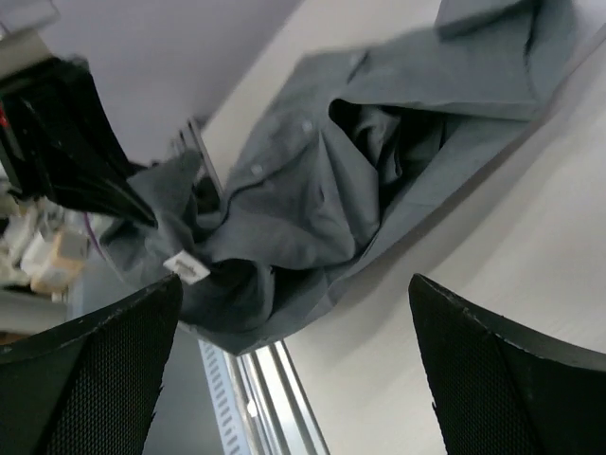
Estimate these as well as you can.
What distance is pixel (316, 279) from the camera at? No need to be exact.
35 cm.
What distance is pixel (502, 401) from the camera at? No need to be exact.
8 cm.
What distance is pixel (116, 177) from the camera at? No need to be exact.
28 cm.
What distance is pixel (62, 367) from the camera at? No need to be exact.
7 cm.
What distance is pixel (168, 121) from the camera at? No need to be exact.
78 cm.
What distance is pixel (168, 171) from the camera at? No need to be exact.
30 cm.
